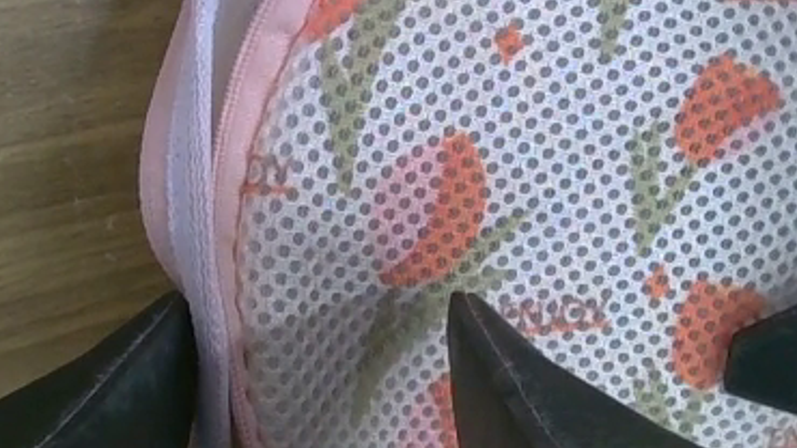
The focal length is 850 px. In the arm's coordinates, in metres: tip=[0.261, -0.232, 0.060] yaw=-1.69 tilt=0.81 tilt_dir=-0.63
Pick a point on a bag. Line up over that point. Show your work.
Bag: at (561, 20)
Going straight down, the gripper lands at: (320, 312)
Offset right in the picture ~ 0.044 m
Offset up in the picture ~ 0.052 m
Picture right, in the arm's axes = (cos(yaw), sin(yaw)) = (cos(-1.69), sin(-1.69)) = (-0.119, -0.993)
Picture up, in the arm's axes = (-sin(yaw), cos(yaw)) = (0.993, -0.119)
Move = offset right * picture right + offset up * picture up = 0.044 * (-0.119, -0.993) + 0.052 * (0.993, -0.119) = (0.046, -0.050) m
Target = tip + move = (0.261, -0.232) + (0.046, -0.050) = (0.307, -0.282) m
Length of the move = sqrt(0.046**2 + (-0.050)**2) = 0.068 m
Lined up before the move (within 0.02 m)? 0.068 >= 0.02, so no
